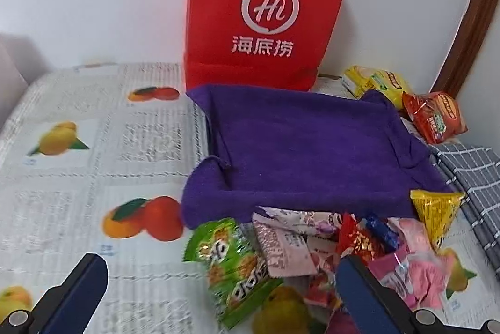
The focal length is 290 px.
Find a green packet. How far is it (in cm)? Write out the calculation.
Position in the image: (241, 285)
Opposite edges: (207, 283), (255, 247)
Apparent span = √((255 - 207)² + (283 - 247)²) = 60 px
Actual span ≈ 4.7 cm
Distance from the camera = focal length · actual span / apparent span = 290 · 4.7 / 60 = 22.7 cm
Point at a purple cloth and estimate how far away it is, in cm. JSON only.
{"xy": [283, 149], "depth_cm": 37.1}
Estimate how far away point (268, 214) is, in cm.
27.6
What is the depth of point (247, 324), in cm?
21.7
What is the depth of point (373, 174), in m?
0.36
